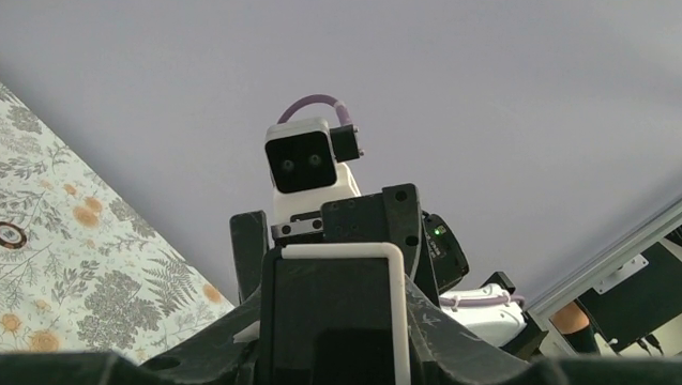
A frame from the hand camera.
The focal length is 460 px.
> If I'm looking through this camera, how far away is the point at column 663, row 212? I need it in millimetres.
790 millimetres.
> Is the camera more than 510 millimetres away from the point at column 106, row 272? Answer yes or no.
Yes.
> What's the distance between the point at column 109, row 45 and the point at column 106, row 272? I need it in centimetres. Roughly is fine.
37 centimetres.
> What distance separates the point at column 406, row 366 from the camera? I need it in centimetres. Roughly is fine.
8 centimetres.
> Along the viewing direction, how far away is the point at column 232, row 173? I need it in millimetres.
806 millimetres.
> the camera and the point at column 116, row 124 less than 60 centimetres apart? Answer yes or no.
No.
